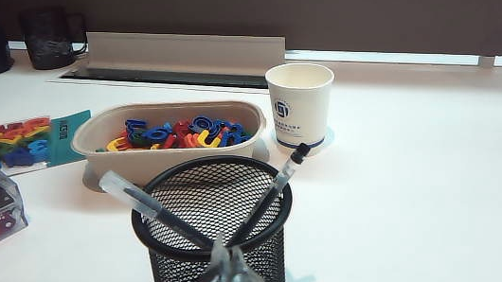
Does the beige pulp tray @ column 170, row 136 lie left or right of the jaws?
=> left
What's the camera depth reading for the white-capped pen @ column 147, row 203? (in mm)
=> 233 mm
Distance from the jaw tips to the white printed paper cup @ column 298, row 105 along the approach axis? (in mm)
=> 302 mm
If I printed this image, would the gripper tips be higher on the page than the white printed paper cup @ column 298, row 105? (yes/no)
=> no
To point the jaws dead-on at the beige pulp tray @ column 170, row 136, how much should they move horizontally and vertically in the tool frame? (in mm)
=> 102 mm to the left / 198 mm down
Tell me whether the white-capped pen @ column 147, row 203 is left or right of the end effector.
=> left
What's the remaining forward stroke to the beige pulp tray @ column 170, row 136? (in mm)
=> 303 mm
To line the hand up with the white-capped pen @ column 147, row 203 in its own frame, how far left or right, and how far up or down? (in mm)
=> 59 mm to the left / 91 mm down
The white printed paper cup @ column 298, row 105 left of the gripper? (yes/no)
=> no
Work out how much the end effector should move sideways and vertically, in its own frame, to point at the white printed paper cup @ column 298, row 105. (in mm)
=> 33 mm to the right / 156 mm down
